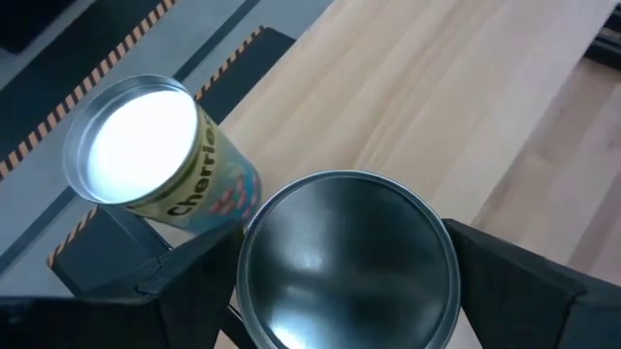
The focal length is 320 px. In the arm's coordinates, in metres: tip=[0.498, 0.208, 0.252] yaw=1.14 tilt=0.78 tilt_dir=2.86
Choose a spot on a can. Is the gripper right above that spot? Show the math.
Can: at (346, 261)
Spot straight below the gripper: (342, 232)
Error right in the picture ≈ 0.002 m
Error up in the picture ≈ -0.011 m
Picture right, in the arm's axes = (cos(yaw), sin(yaw)) = (cos(1.14), sin(1.14)) = (0.418, 0.909)
Picture up, in the arm's axes = (-sin(yaw), cos(yaw)) = (-0.909, 0.418)
Move = error right × picture right + error up × picture up = 0.002 × (0.418, 0.909) + (-0.011) × (-0.909, 0.418) = (0.011, -0.003) m
Goal = tip + move = (0.498, 0.208) + (0.011, -0.003) = (0.509, 0.205) m
Distance to move = √(0.011² + (-0.003)²) = 0.011 m
Lined up (within 0.02 m)? 0.011 < 0.02, so yes
